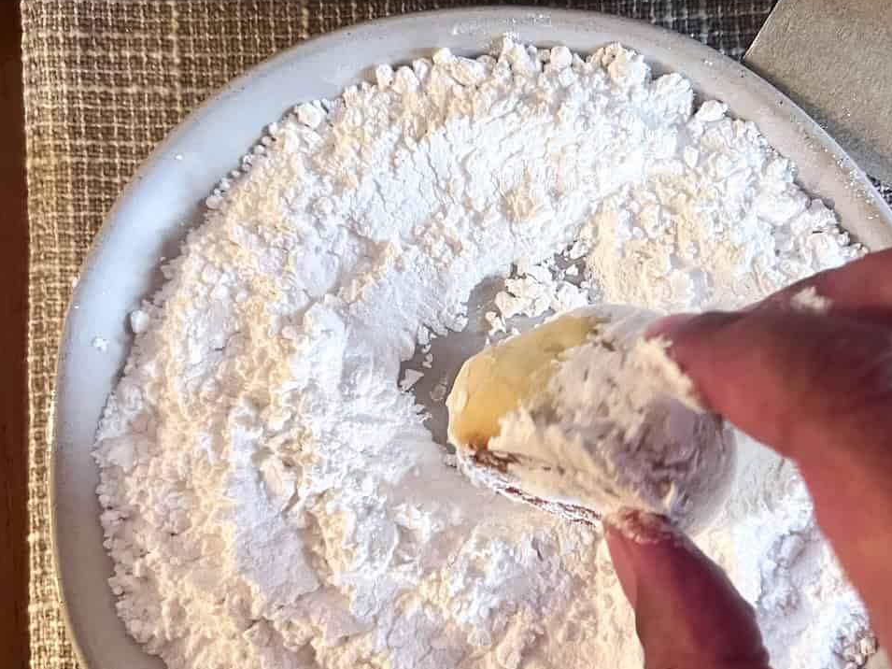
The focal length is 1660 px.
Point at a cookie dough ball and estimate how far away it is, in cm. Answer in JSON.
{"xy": [590, 423], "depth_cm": 30.4}
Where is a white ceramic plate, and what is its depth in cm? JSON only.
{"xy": [133, 277], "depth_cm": 35.4}
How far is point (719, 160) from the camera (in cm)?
36.1
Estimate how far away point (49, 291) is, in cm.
38.1
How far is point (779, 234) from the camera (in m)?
0.363
